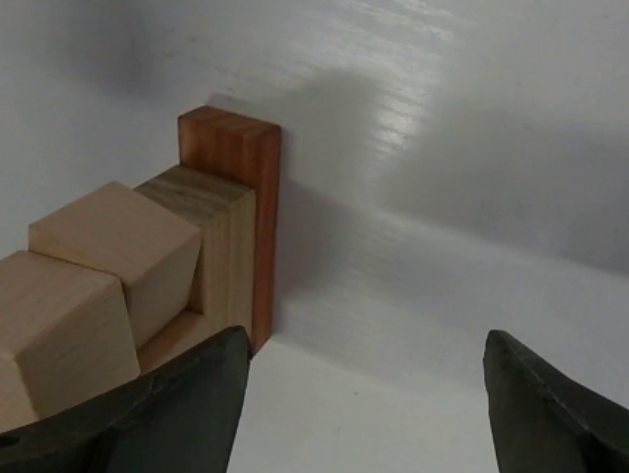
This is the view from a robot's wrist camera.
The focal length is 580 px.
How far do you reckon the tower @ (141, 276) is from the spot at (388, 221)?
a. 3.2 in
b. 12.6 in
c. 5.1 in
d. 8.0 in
a. 3.2 in
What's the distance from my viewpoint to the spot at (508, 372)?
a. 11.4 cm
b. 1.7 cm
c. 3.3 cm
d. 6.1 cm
a. 11.4 cm
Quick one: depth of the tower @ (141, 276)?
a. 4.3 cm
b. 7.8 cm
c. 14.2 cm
c. 14.2 cm
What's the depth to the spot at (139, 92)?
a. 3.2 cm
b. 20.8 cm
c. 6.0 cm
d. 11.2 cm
b. 20.8 cm
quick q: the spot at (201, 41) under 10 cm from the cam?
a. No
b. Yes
a. No
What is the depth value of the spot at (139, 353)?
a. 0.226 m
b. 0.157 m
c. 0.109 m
b. 0.157 m
